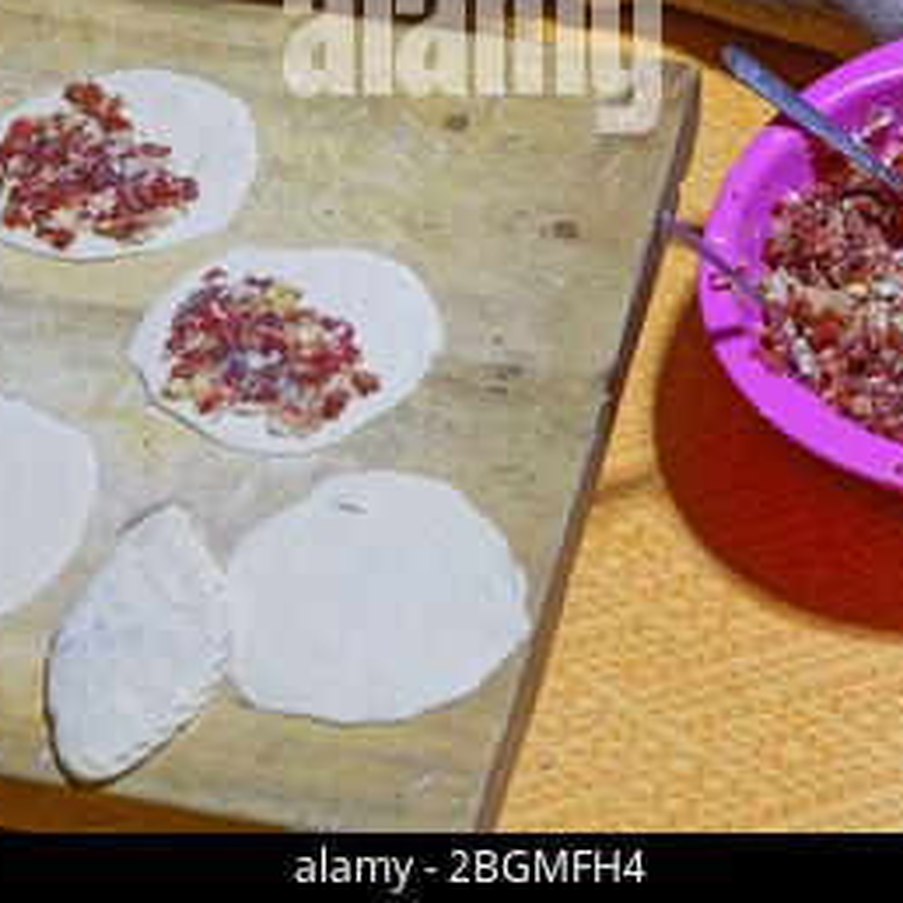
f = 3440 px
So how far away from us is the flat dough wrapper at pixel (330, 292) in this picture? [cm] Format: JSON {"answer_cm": 114.7}
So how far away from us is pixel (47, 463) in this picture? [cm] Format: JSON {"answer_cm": 110.3}
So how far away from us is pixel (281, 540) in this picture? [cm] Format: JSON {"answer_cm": 108.1}
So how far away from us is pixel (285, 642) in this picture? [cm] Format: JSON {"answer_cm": 105.9}
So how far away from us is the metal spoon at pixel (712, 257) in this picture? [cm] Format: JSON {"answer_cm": 113.1}
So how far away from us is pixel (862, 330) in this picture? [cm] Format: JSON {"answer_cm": 113.8}
